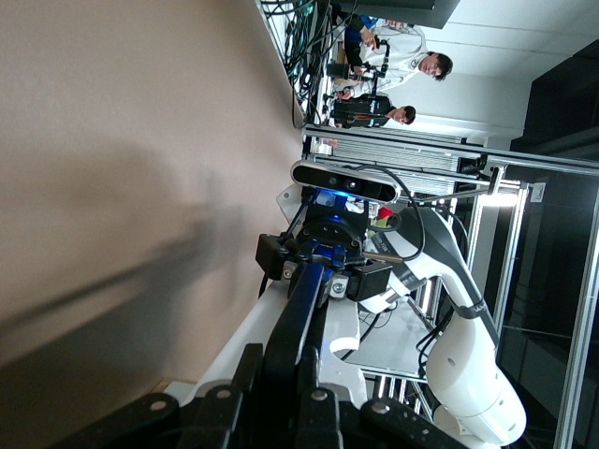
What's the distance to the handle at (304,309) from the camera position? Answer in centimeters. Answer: 17.9
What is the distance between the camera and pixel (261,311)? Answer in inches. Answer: 9.5
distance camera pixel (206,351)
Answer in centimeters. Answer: 58.4
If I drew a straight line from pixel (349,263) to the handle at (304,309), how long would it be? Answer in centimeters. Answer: 15.1
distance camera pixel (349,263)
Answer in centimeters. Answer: 32.4
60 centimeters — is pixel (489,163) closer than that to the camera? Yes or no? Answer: No
